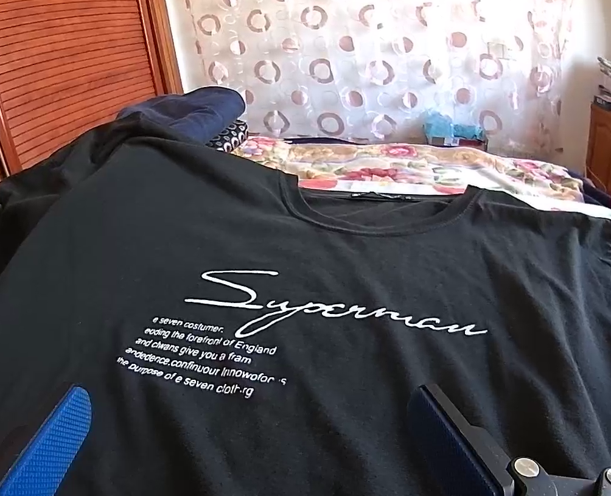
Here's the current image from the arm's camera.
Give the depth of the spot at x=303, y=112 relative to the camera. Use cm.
It's 204.9 centimeters away.

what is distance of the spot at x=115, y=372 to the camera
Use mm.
That's 200 millimeters.

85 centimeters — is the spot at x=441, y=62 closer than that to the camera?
No.

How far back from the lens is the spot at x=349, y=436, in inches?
6.2 inches.

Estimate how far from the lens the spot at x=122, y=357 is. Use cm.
21.0 centimeters, roughly.

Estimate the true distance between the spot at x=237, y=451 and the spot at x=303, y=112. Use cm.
Somewhere around 208.3 centimeters.

